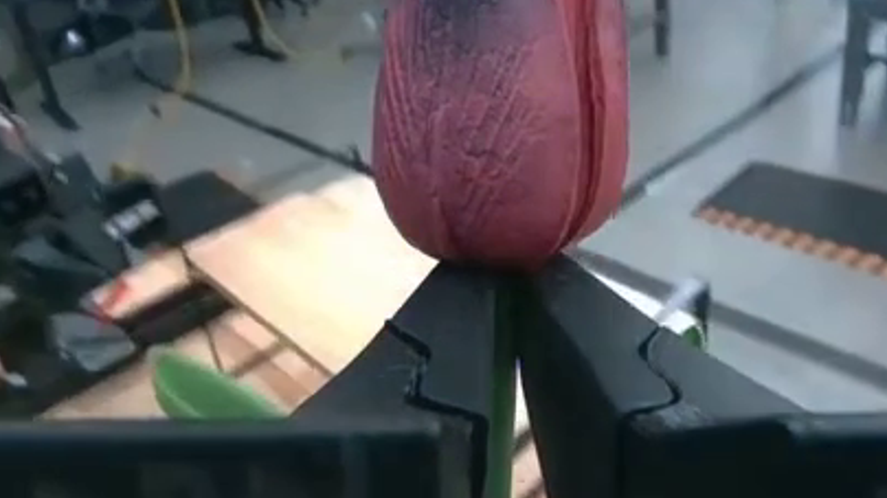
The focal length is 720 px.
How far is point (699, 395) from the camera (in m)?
0.061
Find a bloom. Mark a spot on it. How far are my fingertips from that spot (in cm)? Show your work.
Where the fingertips would meet: at (520, 273), depth ≈ 10.9 cm
Bloom: at (499, 93), depth ≈ 9.1 cm
Ahead = object depth − fingertip depth = 9.1 − 10.9 = -1.8 cm
Right of the fingertips ≈ -0.4 cm
Down from the fingertips ≈ -2.6 cm
Total distance = √(ahead² + right² + down²) = √((-1.8)² + (-0.4)² + (-2.6)²) = 3.2 cm
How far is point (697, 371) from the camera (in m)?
0.065
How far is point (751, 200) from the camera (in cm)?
250.0
